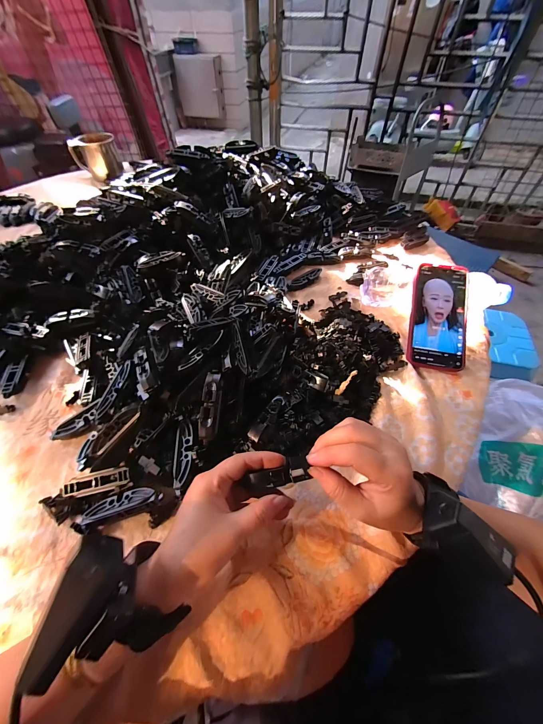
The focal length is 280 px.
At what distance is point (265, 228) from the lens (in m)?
0.540

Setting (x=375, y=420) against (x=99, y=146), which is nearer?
(x=375, y=420)

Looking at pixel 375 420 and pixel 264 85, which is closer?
pixel 375 420

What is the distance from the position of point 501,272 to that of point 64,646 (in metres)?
2.449

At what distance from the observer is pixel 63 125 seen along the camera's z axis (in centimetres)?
142.1

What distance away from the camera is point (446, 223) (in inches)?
84.69

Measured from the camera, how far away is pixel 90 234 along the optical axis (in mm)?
469

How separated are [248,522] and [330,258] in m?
0.484

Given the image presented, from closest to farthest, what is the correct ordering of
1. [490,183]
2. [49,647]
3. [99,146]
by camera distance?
1. [49,647]
2. [99,146]
3. [490,183]

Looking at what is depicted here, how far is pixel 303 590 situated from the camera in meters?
0.249

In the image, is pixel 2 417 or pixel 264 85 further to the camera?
pixel 264 85

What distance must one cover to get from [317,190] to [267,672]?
742 mm

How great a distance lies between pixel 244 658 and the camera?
0.224 metres

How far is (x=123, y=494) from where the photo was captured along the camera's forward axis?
27.7cm

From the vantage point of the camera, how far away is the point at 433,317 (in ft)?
1.329

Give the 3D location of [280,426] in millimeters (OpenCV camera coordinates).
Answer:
(10, 74, 320)

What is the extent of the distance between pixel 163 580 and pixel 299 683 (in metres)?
0.159

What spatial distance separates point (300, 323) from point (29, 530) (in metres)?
0.398

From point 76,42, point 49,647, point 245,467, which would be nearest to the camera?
point 49,647

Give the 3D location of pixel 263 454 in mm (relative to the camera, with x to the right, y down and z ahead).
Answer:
(-7, 85, 255)

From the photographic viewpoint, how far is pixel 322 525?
10.96 inches

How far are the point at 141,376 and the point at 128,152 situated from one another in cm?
252.9

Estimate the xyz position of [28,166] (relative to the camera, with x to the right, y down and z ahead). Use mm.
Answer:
(-1413, -1137, 1611)
